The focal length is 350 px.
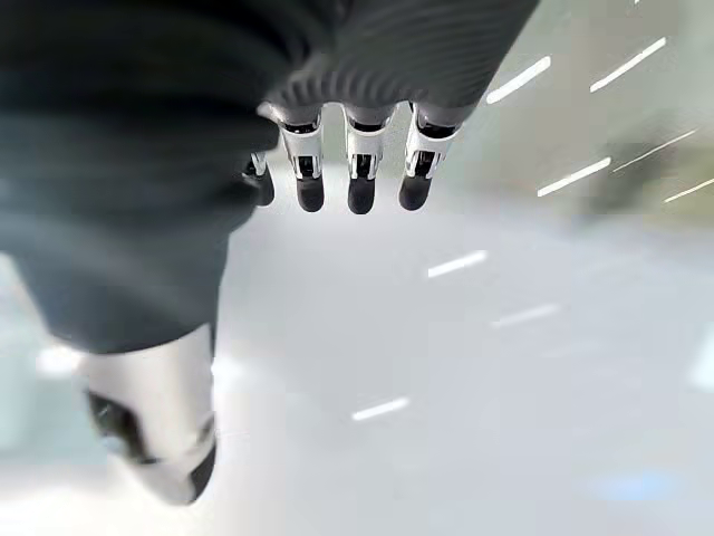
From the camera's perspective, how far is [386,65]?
7.6 cm

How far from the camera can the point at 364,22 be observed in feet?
0.209

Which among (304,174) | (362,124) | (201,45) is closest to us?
(201,45)

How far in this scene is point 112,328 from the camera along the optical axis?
0.062 meters

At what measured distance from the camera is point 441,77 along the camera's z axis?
83 mm

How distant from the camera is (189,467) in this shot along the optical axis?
0.085 meters

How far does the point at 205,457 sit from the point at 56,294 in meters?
0.054

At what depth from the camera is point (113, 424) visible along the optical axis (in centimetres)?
7.2

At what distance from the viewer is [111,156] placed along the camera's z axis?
4.7 cm

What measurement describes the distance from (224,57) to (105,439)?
3.06 inches

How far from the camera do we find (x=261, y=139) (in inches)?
2.49

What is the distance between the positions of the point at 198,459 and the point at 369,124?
0.122m

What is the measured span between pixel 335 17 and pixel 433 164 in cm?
10.9

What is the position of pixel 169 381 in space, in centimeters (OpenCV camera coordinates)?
(-3.4, 1.9, 7.2)

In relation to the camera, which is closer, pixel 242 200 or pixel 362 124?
pixel 242 200

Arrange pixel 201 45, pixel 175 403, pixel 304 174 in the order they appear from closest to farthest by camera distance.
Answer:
pixel 201 45 < pixel 175 403 < pixel 304 174

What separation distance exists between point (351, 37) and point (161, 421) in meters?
0.086

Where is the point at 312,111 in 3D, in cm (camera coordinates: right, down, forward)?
(-0.7, -4.9, 9.8)

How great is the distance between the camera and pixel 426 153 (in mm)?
151

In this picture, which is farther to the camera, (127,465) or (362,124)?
(362,124)

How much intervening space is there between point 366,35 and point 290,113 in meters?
0.032

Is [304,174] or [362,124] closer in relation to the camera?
[362,124]

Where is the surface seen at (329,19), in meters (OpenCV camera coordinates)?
(-0.002, -0.046, 0.061)
